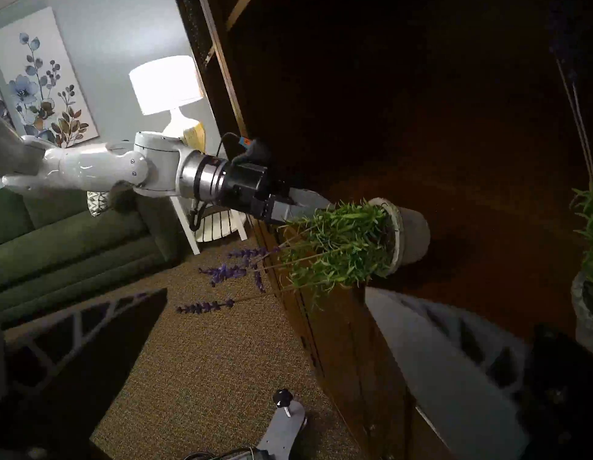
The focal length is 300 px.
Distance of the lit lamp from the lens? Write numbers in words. one hundred seventy-two centimetres
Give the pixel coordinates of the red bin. no red bin visible
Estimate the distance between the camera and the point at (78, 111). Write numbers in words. two hundred twenty-three centimetres
